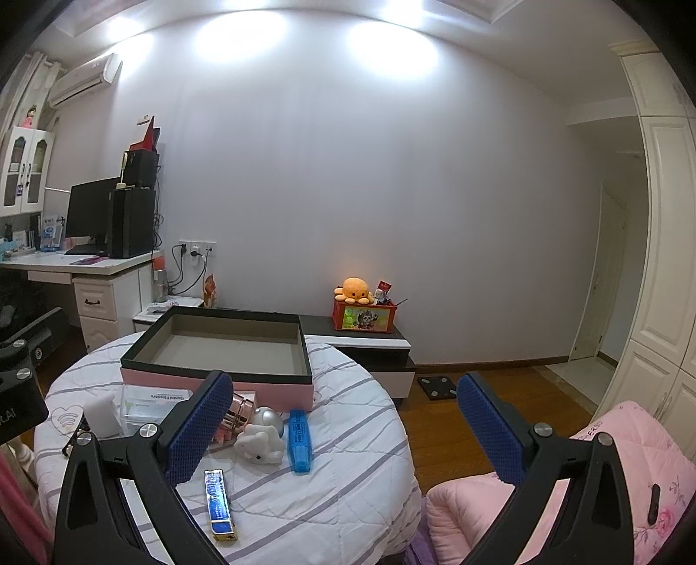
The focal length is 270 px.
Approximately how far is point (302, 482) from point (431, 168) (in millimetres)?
1723

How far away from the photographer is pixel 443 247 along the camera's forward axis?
1648mm

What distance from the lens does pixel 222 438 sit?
0.844ft

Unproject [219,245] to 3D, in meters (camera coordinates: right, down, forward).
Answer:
(-0.714, -0.305, 1.424)

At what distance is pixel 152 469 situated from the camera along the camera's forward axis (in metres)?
0.045

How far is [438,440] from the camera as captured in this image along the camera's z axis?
3.870 feet

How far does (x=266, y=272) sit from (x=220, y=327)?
102.8cm

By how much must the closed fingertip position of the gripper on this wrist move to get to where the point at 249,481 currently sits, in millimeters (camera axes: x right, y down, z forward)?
(-96, 151, 85)

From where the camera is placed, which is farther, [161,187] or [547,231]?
[547,231]

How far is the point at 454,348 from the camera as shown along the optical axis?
1872 mm

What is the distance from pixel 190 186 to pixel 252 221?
17.96 inches

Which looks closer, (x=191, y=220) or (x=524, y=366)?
(x=191, y=220)

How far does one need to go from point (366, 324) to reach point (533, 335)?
1.718 metres

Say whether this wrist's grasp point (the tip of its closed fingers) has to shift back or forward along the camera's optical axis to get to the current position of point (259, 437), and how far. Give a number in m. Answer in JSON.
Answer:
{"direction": "forward", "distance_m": 0.112}

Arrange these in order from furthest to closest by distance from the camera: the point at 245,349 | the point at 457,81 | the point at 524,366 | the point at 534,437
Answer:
the point at 524,366 → the point at 457,81 → the point at 245,349 → the point at 534,437

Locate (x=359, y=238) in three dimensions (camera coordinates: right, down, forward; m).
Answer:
(0.094, -0.346, 1.550)

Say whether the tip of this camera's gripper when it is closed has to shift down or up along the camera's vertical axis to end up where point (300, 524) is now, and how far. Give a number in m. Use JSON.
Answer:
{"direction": "down", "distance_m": 0.168}

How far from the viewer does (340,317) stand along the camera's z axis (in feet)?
4.717

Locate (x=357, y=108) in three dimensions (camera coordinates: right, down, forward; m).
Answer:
(0.086, -1.137, 1.323)

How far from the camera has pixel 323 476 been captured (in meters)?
0.239

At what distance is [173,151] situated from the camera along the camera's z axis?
120.5cm

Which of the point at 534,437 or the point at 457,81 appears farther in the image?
the point at 457,81

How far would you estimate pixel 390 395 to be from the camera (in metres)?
1.414

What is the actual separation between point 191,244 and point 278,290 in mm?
607

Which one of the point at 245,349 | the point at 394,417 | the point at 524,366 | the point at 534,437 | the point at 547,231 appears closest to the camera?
the point at 534,437

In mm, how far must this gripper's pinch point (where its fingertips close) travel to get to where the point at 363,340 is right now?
1259

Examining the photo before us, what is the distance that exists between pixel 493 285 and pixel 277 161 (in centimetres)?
170.1
